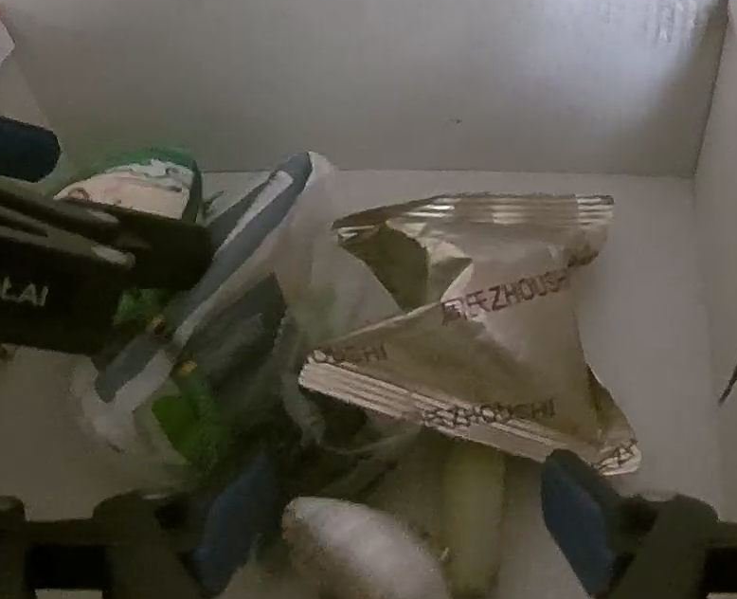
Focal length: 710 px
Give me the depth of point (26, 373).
Looking through the camera, point (26, 373) is about 25.8 centimeters away.
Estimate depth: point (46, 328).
Point (46, 328) is at a depth of 12.1 centimeters.
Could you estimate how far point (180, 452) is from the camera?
In camera coordinates, point (180, 452) has a depth of 18.8 centimeters.
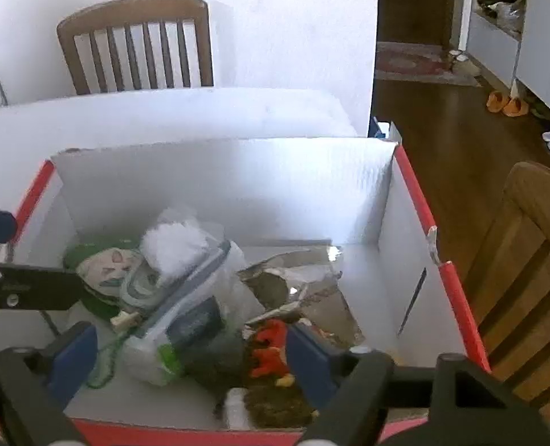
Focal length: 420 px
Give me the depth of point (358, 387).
Looking through the camera, point (358, 387) is about 8.0 centimeters away.
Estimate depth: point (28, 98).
Point (28, 98) is at a depth of 126.9 centimeters.
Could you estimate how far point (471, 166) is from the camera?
In camera coordinates, point (471, 166) has a depth of 180.5 centimeters.
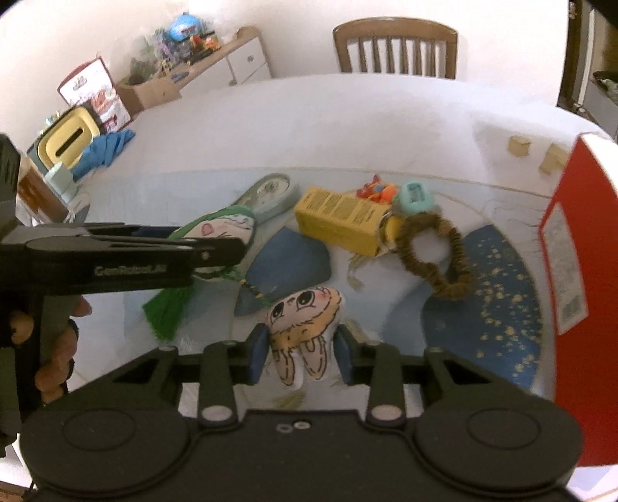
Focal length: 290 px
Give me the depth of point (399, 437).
Looking through the camera, point (399, 437) is about 4.9 centimeters away.
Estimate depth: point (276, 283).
Point (276, 283) is at a depth of 23.2 centimeters.
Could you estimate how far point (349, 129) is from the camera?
In camera coordinates, point (349, 129) has a depth of 33.9 centimeters.
